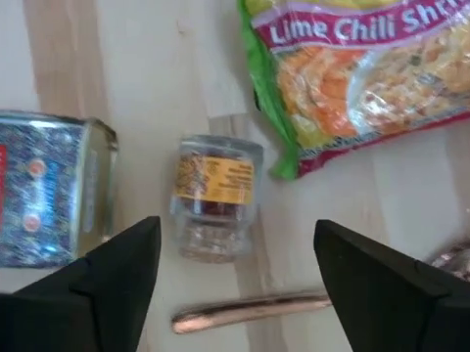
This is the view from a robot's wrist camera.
1. Tell me the sideways distance I'd have to cover to line up with the noodle packet at <376, 69>. I need it in centimetres. No need to be exact. Format: JSON Positive means right.
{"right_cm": 7}
2. How much farther forward along the gripper's axis is the noodle packet at <376, 69> than the fingertips? I need it in centimetres. No need to be exact. Format: JSON
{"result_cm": 6}
3. Up or down from the gripper's aim in the wrist cam: how far to the noodle packet at <376, 69>? I need it in centimetres. No need to be exact. Format: JSON Positive means up.
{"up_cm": 5}
